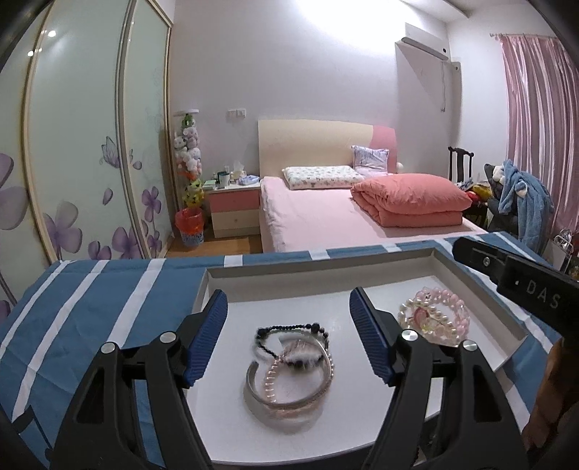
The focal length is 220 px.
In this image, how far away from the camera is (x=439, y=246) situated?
0.355 m

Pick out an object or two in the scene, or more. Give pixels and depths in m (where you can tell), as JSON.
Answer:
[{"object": "nightstand", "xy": [235, 209], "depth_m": 1.863}, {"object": "pink bead bracelet", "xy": [456, 307]}, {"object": "white pearl strand", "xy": [434, 329]}, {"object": "small pearl bracelet", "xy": [269, 379]}, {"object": "black bead bracelet", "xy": [289, 329]}, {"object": "white tray", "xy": [274, 278], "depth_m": 0.259}]

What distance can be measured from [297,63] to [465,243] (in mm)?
2280

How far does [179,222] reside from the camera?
1.730 metres

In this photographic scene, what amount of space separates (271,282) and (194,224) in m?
1.683

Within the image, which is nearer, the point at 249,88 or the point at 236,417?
the point at 236,417

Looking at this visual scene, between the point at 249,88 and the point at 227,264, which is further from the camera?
the point at 249,88

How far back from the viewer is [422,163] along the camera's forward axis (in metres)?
2.310

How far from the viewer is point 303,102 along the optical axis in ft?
6.154

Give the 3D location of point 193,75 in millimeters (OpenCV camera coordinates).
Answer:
(-902, -1511, 1567)

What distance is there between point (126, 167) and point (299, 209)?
114.3cm

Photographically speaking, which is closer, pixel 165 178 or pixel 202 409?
pixel 202 409

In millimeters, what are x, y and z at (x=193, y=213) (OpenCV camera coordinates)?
(-831, -186, 1835)

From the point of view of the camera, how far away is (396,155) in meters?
2.130

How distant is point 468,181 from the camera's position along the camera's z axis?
1830 millimetres

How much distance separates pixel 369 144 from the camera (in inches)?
81.07

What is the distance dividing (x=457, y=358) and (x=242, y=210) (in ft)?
6.204

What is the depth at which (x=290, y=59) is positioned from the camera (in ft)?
5.439
